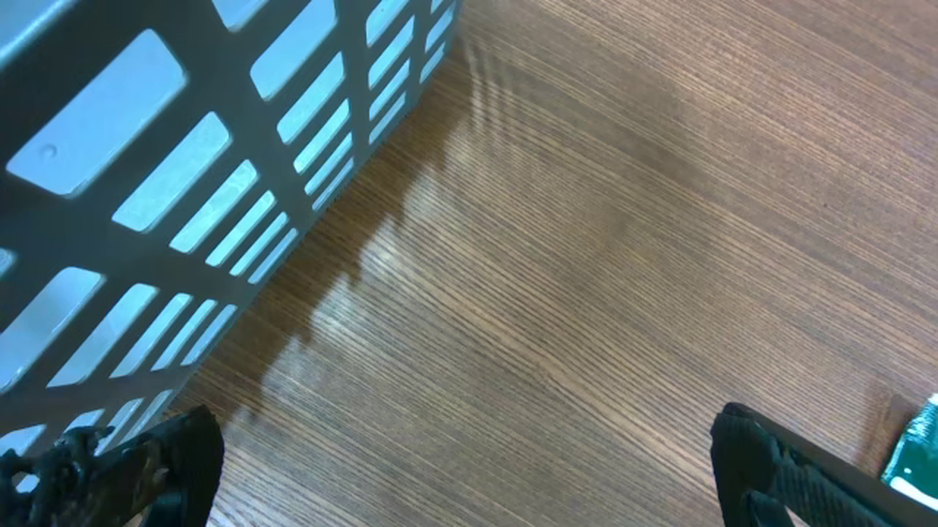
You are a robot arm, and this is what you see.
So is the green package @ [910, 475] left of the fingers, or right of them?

right

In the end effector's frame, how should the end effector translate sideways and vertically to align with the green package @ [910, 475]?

0.219 m right and 0.124 m down

